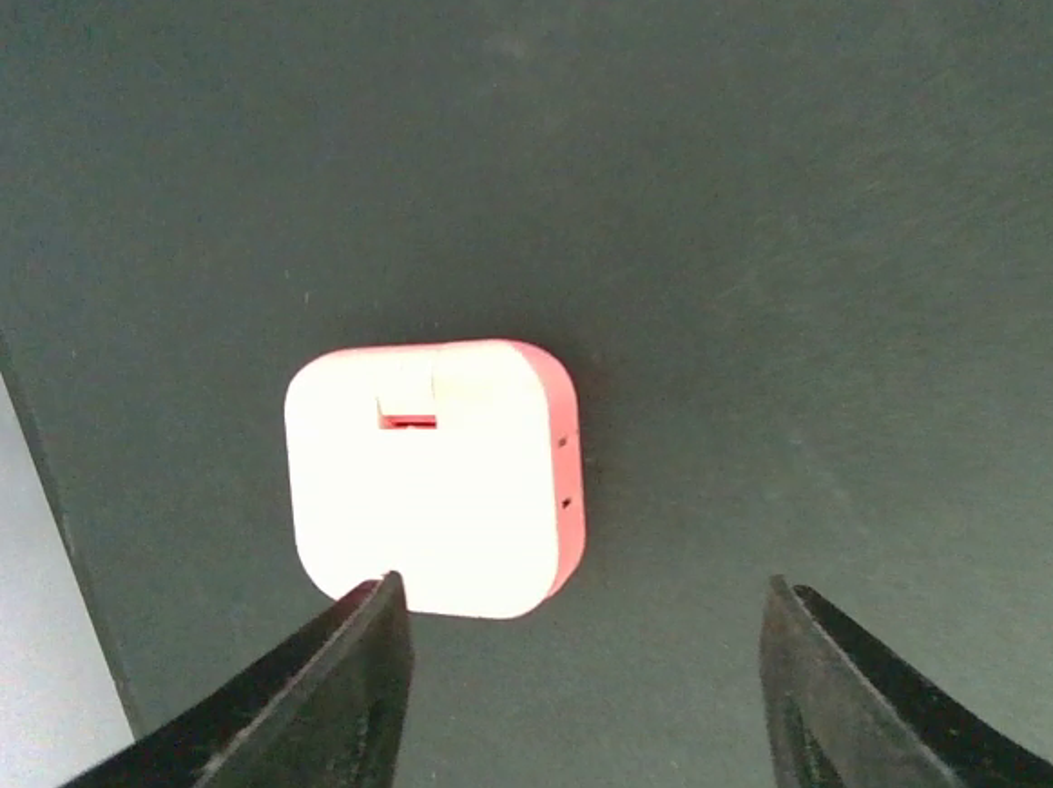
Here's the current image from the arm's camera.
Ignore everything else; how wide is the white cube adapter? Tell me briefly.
Maybe 6.4 cm.
